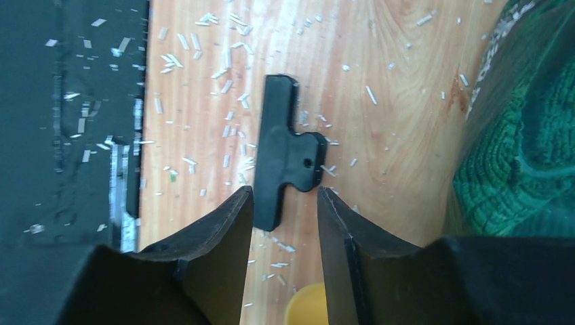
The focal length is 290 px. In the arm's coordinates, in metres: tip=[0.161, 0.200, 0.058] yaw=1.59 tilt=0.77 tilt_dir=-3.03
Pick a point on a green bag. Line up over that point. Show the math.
Green bag: at (512, 196)
Spot straight below the gripper: (281, 183)
Error right in the picture ≈ 0.083 m
Error up in the picture ≈ 0.012 m, ignoring height (the point only appears below the landing spot because of the viewpoint)
Picture right, in the arm's axes = (cos(yaw), sin(yaw)) = (cos(1.59), sin(1.59)) = (-0.019, 1.000)
Picture up, in the arm's axes = (-sin(yaw), cos(yaw)) = (-1.000, -0.019)
Move = error right × picture right + error up × picture up = 0.083 × (-0.019, 1.000) + 0.012 × (-1.000, -0.019) = (-0.014, 0.083) m
New position = tip + move = (0.161, 0.200) + (-0.014, 0.083) = (0.147, 0.283) m
Length of the move = √((-0.014)² + 0.083²) = 0.084 m
Lined up to begin with (within 0.02 m)? 0.084 ≥ 0.02, so no
